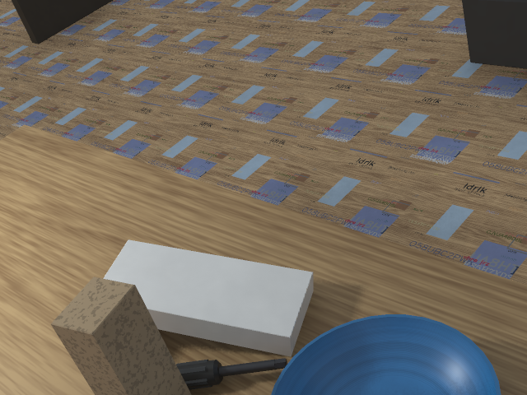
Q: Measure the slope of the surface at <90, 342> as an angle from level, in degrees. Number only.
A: 90
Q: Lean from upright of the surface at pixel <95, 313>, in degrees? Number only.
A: 90
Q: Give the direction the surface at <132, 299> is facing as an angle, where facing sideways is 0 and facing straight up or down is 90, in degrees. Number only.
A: 0
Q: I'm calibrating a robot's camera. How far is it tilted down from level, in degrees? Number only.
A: 33
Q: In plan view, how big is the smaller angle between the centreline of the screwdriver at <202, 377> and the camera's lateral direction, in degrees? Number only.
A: 5
